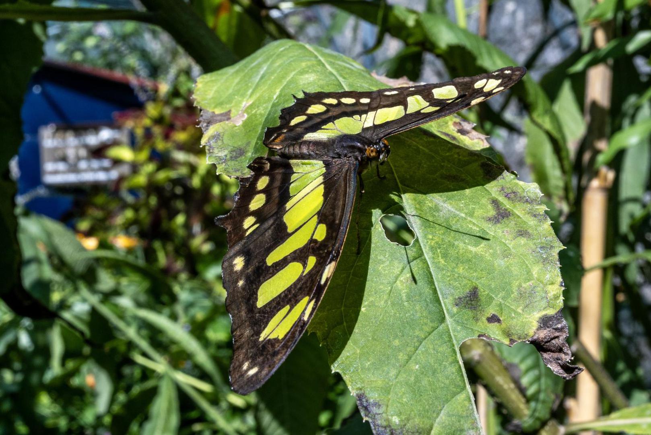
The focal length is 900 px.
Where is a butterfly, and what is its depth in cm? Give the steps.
Pixel: (315, 207)
Edges: (231, 385), (507, 66)
Size in pixels = √((507 − 231)² + (385 − 66)²) = 422 px
Physical size ≈ 8.0 cm
Distance from the camera = focal length × physical size ÷ size in pixels = 900 × 8.0 ÷ 422 = 17.1 cm
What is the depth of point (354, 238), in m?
0.162
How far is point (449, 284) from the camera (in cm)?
15.5
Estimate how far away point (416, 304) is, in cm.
15.3
